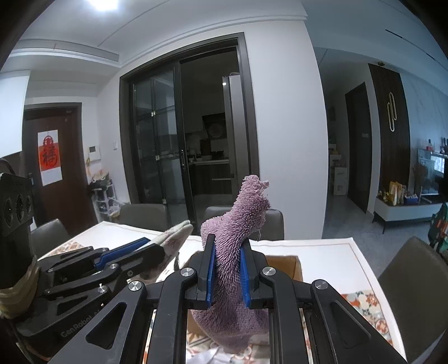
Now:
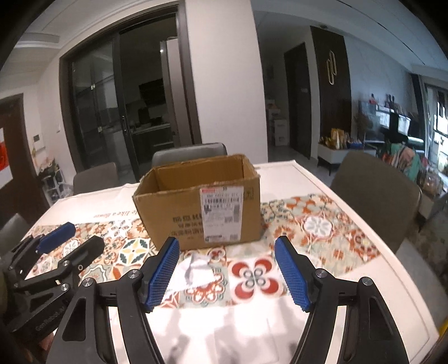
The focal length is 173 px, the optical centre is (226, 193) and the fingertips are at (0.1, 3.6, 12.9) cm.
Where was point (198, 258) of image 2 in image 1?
[223, 352]
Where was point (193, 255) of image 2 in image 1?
[219, 348]
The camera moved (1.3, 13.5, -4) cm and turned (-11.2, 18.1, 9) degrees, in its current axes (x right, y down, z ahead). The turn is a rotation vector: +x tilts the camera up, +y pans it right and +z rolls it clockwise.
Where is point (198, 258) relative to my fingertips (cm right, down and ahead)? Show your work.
Same point in image 1: (223, 352)
Lens distortion: too large to triangulate
Estimated depth ~ 32.1 cm
Right of the camera ~ -5.5 cm
Down from the camera ~ 12.9 cm
From the fingertips = (right, down, depth) - fingertips = (-5.5, 12.9, 32.1) - (0.1, 3.6, 12.9) = (-5.6, 9.3, 19.2) cm
Between the fingers? no
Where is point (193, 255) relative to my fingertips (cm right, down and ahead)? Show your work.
Same point in image 1: (219, 348)
Lens distortion: too large to triangulate
Estimated depth ~ 32.5 cm
Right of the camera ~ -6.6 cm
Down from the camera ~ 12.5 cm
From the fingertips = (right, down, depth) - fingertips = (-6.6, 12.5, 32.5) - (0.1, 3.6, 12.9) = (-6.7, 8.9, 19.6) cm
Between the fingers? no
